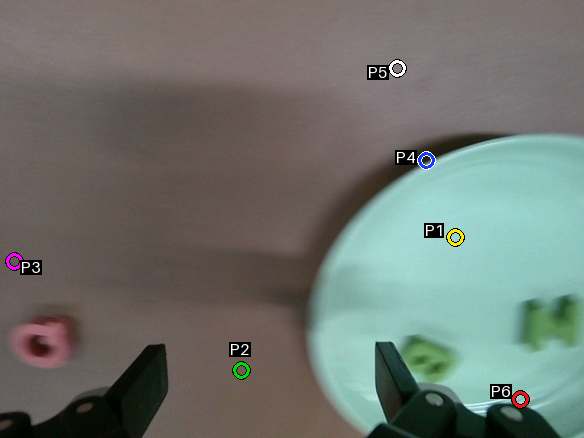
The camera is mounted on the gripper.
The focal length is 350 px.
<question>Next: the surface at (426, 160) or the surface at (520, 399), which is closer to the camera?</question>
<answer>surface at (426, 160)</answer>
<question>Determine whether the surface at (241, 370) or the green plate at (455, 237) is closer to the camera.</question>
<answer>green plate at (455, 237)</answer>
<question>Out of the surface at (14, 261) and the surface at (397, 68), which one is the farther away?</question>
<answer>surface at (14, 261)</answer>
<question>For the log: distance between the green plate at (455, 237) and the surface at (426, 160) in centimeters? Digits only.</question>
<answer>4.5</answer>
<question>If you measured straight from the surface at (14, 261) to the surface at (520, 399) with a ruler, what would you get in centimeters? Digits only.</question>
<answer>31.9</answer>
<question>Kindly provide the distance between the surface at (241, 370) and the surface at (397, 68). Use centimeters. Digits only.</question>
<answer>19.8</answer>
